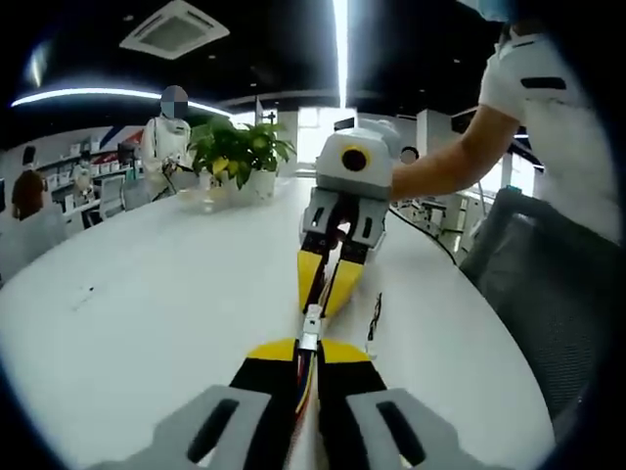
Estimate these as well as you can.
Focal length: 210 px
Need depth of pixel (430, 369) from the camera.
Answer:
About 13.0 centimetres
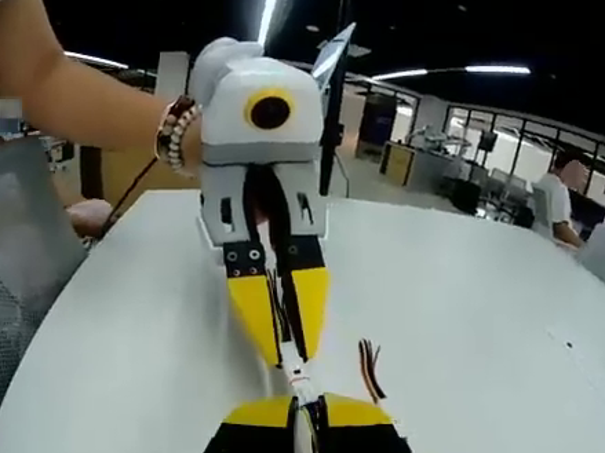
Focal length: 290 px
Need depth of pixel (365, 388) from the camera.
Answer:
About 18.1 centimetres
